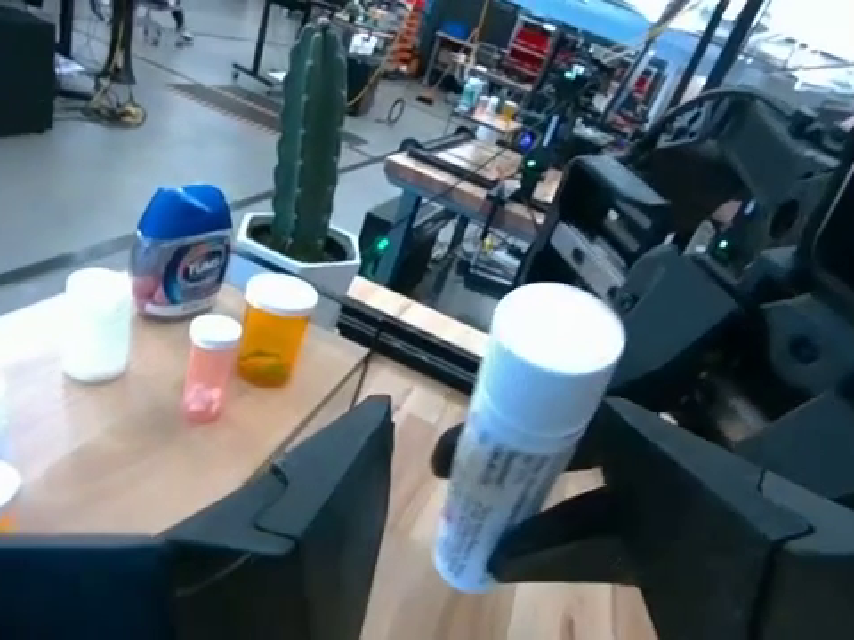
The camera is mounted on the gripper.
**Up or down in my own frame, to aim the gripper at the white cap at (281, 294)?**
down

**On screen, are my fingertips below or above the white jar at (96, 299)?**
below

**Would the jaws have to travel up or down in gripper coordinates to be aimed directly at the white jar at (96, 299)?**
down

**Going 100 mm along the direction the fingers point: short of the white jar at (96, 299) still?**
yes

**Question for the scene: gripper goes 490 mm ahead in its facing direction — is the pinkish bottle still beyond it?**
no

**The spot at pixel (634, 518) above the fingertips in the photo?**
no

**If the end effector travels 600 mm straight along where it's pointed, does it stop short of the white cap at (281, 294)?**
no

